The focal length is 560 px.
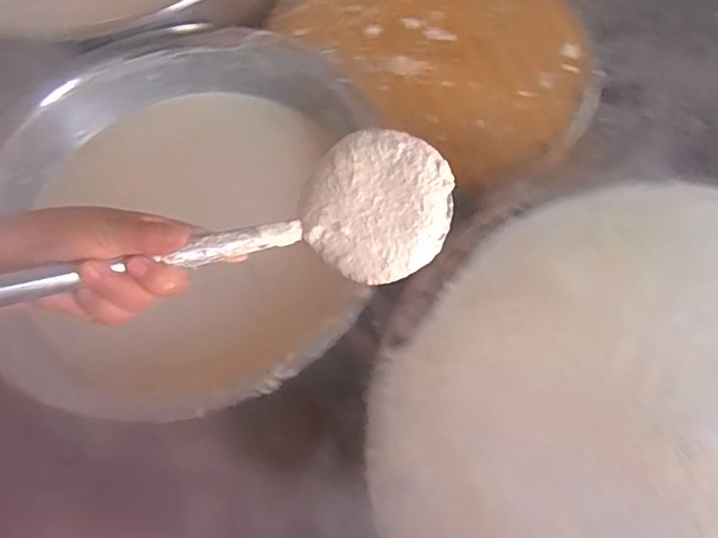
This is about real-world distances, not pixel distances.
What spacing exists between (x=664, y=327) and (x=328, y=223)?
38.1 cm

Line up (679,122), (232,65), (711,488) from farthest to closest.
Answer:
(679,122), (232,65), (711,488)

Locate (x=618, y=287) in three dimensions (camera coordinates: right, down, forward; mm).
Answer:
(275, 19, 585)

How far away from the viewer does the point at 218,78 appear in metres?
0.867

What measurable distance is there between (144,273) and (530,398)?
38.0 cm

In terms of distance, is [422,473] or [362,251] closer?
[362,251]

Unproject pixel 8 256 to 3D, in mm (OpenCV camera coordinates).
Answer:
(-210, -8, 343)

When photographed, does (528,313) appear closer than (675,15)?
Yes

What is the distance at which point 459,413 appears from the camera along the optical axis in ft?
1.828

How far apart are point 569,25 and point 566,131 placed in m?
0.233

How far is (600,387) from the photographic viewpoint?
1.785 feet

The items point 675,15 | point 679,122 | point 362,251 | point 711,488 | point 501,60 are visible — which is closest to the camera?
point 362,251

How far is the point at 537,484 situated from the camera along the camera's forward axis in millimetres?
508

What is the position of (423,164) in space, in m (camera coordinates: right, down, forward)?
(0.050, -0.080, 0.431)

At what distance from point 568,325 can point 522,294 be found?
0.056 metres

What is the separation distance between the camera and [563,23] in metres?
1.017

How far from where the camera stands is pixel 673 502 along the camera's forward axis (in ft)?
1.662

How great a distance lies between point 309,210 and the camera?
43.0cm

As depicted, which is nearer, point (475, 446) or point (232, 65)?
point (475, 446)

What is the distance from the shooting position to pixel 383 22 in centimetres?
103.9

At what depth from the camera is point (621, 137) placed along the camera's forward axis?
5.015 ft

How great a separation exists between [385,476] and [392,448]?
0.088 ft

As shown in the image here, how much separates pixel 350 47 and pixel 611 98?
92.7cm
